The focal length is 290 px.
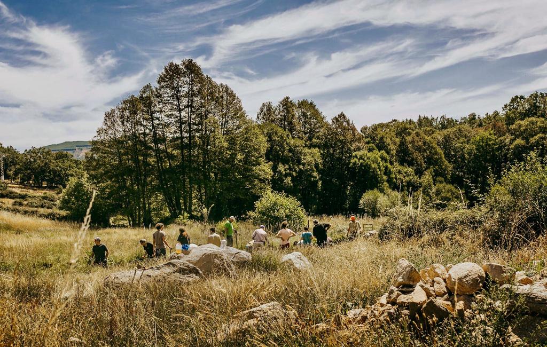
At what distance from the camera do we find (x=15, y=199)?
48656 millimetres

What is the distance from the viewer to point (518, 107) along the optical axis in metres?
47.3

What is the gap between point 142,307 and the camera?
4.11 meters

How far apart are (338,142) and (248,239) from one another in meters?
26.6

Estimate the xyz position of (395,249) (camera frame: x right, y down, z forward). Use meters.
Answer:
(2.79, 1.74, 6.70)

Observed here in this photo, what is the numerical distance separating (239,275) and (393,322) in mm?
3286

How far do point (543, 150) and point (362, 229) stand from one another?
123 ft

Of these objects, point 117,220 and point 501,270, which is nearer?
point 501,270

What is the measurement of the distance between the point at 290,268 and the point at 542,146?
43.7 meters

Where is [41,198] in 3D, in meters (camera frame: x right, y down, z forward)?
(-39.74, 4.34, 50.12)

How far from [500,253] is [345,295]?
422 centimetres

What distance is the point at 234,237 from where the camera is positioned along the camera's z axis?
50.5 feet

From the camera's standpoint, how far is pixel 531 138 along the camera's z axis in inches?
1435

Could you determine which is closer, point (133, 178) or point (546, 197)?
point (546, 197)

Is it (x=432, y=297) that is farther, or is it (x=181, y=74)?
(x=181, y=74)

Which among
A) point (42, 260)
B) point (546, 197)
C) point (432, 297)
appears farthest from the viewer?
point (42, 260)

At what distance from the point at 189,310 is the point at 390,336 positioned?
274 centimetres

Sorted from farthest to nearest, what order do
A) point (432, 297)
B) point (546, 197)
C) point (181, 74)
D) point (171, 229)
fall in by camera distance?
point (181, 74), point (171, 229), point (546, 197), point (432, 297)

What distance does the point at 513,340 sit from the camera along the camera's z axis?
9.27 feet

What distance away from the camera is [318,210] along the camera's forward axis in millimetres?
36625

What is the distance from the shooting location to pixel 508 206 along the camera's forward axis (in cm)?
809

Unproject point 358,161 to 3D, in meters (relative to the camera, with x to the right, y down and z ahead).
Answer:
(10.96, -1.56, 37.91)

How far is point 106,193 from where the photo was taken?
29953 mm
